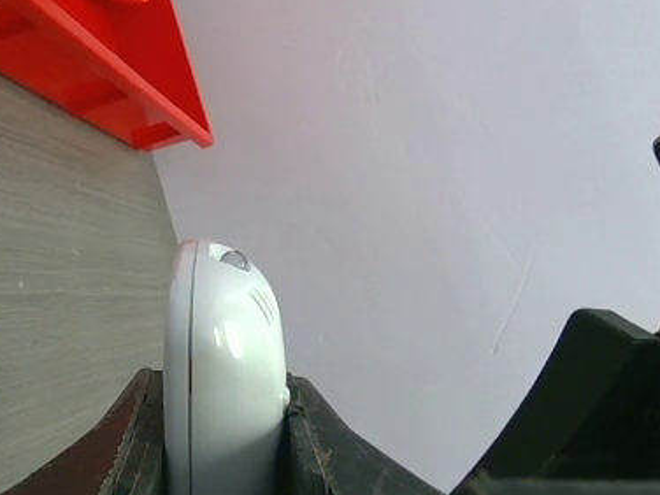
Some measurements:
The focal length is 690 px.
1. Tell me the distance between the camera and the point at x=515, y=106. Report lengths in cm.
80.0
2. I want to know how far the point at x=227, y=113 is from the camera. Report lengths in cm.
82.7
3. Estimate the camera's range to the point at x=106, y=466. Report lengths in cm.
8.8
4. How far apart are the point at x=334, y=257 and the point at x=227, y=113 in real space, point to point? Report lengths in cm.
21.5
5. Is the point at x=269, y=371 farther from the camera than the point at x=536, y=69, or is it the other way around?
point at x=536, y=69
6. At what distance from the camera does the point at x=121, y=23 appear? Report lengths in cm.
74.8
